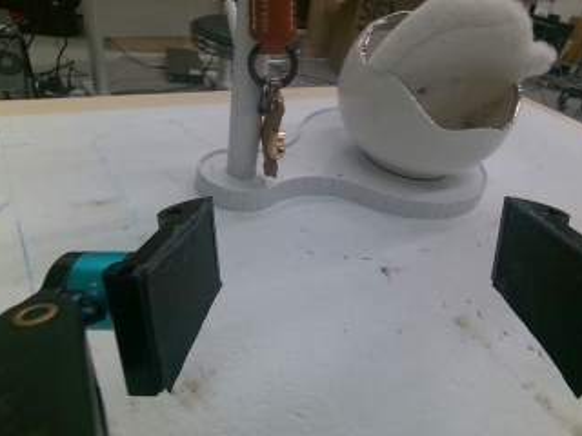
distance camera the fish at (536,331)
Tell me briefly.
The camera can't see the fish from here.
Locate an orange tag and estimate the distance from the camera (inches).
(273,22), 7.9 inches
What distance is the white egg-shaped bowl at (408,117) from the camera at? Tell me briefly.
Approximately 10.0 inches.
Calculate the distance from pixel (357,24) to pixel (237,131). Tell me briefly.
Straight line: 99.9 inches.
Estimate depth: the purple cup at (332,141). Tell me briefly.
I can't spot any purple cup.
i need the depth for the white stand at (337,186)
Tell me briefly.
Maybe 11.4 inches.
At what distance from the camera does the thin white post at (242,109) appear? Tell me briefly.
Estimated at 9.7 inches.
